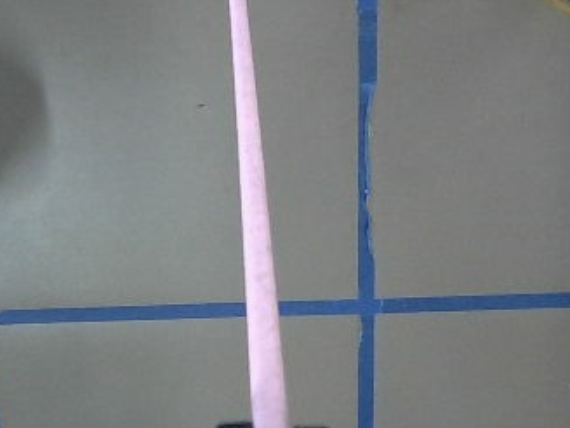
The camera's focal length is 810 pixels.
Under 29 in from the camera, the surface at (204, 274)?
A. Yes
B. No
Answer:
A
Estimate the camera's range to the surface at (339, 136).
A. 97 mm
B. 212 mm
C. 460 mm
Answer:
C
